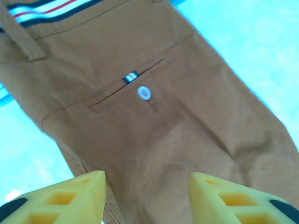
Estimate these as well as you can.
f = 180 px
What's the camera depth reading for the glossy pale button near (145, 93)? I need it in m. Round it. 0.23
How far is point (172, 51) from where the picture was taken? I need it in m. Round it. 0.25
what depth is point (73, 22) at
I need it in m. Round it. 0.22
